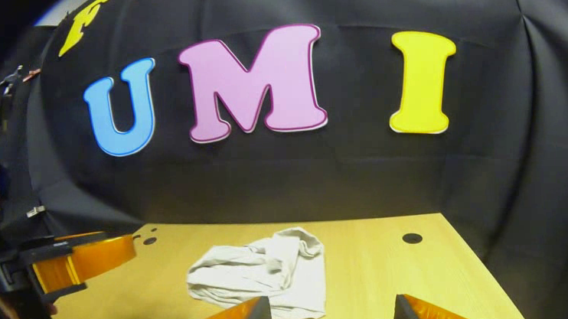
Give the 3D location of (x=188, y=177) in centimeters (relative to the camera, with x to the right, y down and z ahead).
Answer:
(-29.7, 5.5, 71.8)

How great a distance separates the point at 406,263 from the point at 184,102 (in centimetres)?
72.1

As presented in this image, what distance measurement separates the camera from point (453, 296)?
0.31m

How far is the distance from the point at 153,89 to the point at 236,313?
695mm

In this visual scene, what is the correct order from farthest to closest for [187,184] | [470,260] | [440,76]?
[187,184]
[440,76]
[470,260]

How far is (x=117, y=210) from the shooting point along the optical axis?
842 millimetres

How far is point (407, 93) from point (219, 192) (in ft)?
1.99

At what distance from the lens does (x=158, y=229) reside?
83.7 cm

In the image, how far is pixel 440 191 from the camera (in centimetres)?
59.3

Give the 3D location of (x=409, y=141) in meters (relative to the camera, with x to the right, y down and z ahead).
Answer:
(0.312, -0.062, 0.561)

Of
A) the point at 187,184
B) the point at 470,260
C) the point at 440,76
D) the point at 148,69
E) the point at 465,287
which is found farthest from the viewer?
the point at 187,184

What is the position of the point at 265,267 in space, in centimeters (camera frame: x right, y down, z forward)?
(-4.5, 24.8, 45.8)

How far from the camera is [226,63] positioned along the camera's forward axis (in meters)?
0.57

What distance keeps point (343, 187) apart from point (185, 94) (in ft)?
1.71

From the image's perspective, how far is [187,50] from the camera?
1.832 feet

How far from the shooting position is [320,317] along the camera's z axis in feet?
1.13

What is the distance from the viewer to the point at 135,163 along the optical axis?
0.72m

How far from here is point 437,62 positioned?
0.48 meters

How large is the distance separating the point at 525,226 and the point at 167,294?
98.8cm

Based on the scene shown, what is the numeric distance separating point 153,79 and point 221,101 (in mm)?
238

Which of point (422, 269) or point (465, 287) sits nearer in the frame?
point (465, 287)

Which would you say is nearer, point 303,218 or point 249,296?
point 249,296

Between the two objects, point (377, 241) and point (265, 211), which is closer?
point (377, 241)
